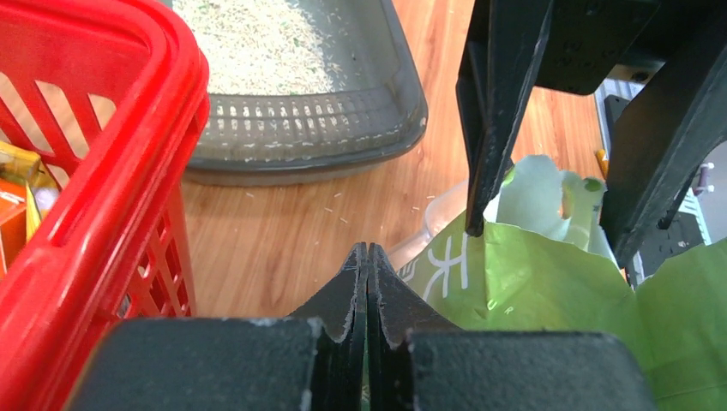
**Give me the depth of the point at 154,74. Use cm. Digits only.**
9.1

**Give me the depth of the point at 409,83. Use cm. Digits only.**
33.8

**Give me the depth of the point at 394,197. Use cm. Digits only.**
38.2

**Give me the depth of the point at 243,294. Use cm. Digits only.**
30.4

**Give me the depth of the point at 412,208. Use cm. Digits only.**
38.1

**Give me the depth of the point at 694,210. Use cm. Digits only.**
47.4

